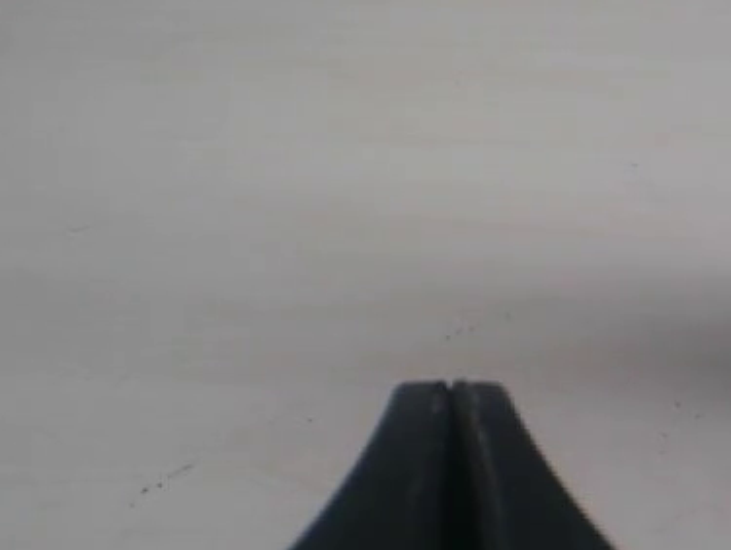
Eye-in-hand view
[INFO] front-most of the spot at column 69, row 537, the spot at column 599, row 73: the spot at column 69, row 537
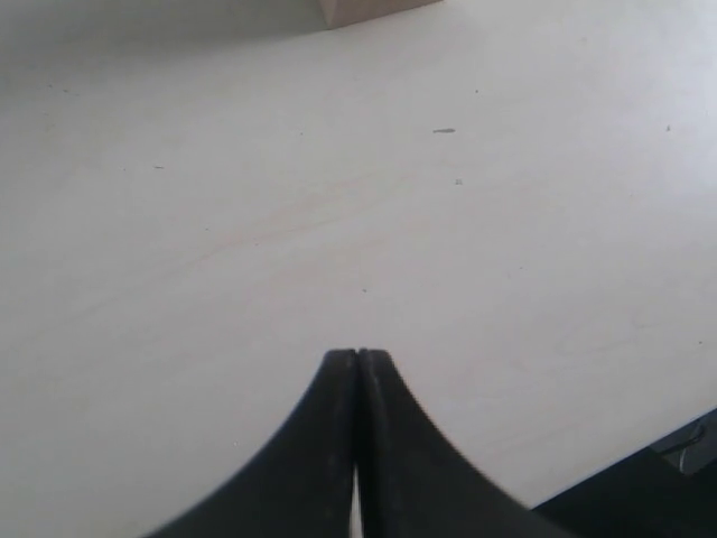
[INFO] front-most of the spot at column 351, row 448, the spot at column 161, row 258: the spot at column 351, row 448
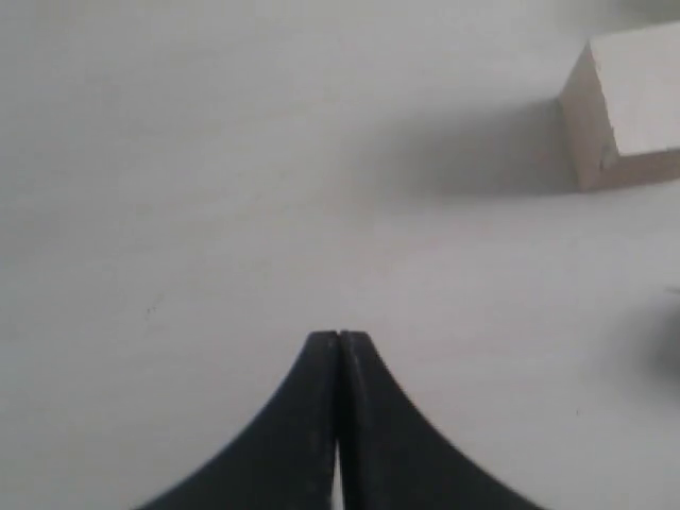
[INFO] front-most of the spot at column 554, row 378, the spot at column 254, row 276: the spot at column 554, row 378
